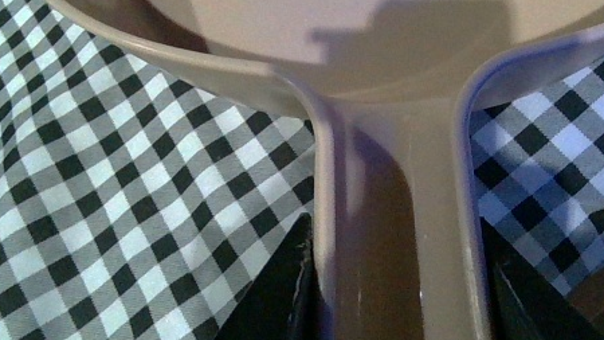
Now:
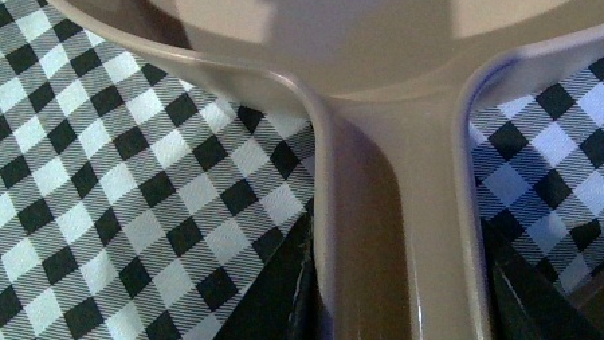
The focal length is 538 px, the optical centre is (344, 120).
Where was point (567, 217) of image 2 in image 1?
[585, 202]
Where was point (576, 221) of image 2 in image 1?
[593, 206]
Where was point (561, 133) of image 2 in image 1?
[577, 132]
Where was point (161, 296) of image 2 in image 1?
[245, 269]
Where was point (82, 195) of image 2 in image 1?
[180, 191]
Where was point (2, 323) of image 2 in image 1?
[118, 292]
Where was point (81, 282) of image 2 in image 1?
[180, 260]
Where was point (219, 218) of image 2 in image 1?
[291, 206]
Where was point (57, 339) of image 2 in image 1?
[162, 304]
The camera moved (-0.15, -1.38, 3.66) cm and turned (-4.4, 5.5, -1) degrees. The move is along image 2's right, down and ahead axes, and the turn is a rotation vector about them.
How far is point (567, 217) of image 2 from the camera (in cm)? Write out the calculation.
In image 1: (585, 202)
Lens distortion: small
Without the rotation = (585, 202) rotated by (4.4, -5.5, 1) degrees = (523, 161)
Parallax in y = 161 - 217 = -56 px
Pixels from centre = 161 - 120 = 41 px
Depth = (focal length · move down - pixels from centre · move ahead) / parallax = (538 · (-1.38) - 41 · 3.66) / (-56) = (-742.44 - 150.06) / (-56) = -892.5 / (-56) = 15.9 cm
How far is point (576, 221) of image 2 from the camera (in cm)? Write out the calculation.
In image 1: (593, 206)
Lens distortion: small
Without the rotation = (593, 206) rotated by (4.4, -5.5, 1) degrees = (530, 165)
Parallax in y = 165 - 221 = -56 px
Pixels from centre = 165 - 120 = 45 px
Depth = (focal length · move down - pixels from centre · move ahead) / parallax = (538 · (-1.38) - 45 · 3.66) / (-56) = (-742.44 - 164.7) / (-56) = -907.14 / (-56) = 16.2 cm
